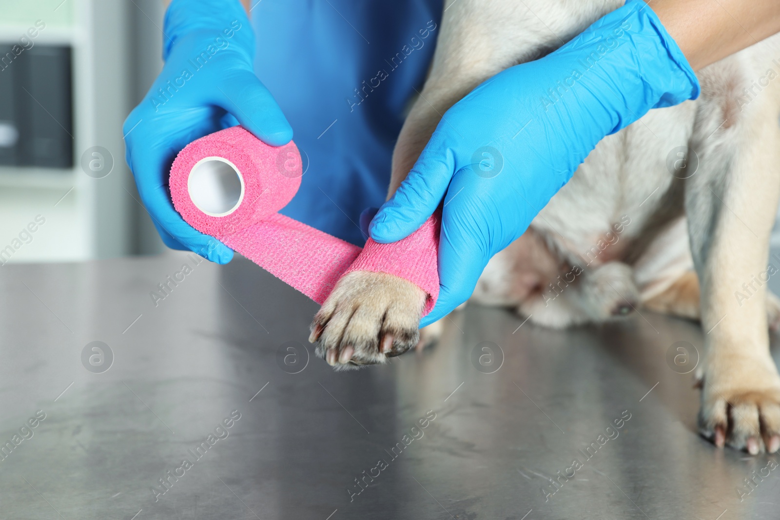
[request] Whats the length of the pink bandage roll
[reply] 17.0 cm
